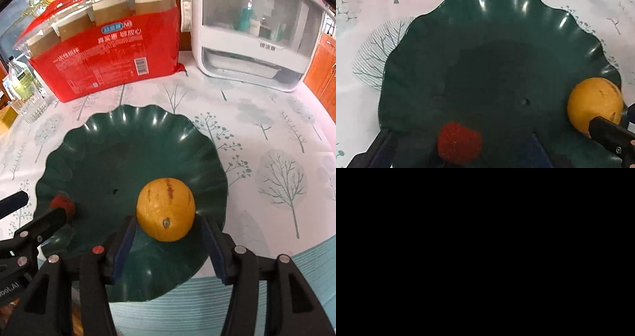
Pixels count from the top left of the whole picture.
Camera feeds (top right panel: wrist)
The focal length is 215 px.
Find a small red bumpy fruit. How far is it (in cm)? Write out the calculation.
Pixel: (459, 144)
Edges: (437, 138), (480, 150)
Apparent size = √((480 - 437)² + (150 - 138)²) = 45 px
Physical size ≈ 3.2 cm
Distance from the camera = focal length · physical size / apparent size = 215 · 3.2 / 45 = 15.3 cm
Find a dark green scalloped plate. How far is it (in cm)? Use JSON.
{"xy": [495, 37], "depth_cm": 21.3}
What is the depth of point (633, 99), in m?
0.212
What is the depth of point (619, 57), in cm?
24.0
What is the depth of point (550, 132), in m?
0.178
